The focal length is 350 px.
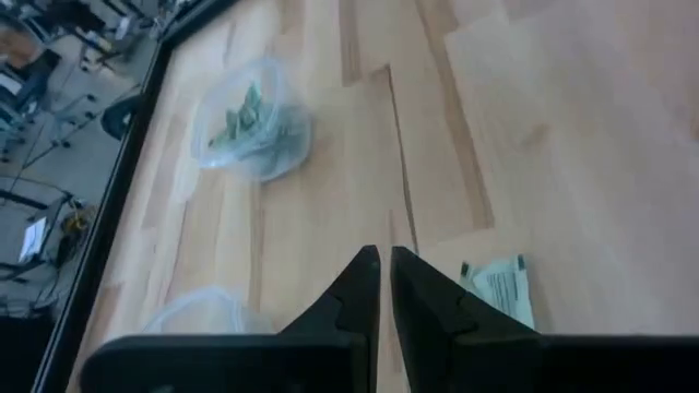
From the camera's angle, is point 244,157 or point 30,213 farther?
point 30,213

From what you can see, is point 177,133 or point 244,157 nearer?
point 244,157

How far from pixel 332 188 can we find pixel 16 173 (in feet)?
13.935

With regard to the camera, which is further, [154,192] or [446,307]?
[154,192]

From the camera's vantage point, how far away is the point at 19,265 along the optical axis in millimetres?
2470

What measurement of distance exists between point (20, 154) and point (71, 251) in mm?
1742

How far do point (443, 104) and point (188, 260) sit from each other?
0.248 metres

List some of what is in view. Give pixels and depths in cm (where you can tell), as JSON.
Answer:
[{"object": "packet", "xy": [500, 289], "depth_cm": 16.7}, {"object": "table", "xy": [384, 273]}]

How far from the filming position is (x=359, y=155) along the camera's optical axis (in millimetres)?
254

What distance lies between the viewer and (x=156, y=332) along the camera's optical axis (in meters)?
0.293

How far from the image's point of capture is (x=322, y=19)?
0.359m

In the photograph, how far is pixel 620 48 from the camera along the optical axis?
18.5 cm

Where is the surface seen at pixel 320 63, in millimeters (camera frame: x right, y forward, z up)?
(-30, 328, 126)

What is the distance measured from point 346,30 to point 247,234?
20.7 centimetres

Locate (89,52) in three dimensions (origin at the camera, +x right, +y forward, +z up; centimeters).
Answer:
(-265.7, 352.5, 148.0)

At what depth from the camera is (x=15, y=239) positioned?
2736mm

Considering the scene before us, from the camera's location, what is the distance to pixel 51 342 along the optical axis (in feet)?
1.112

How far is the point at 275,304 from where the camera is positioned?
9.37 inches
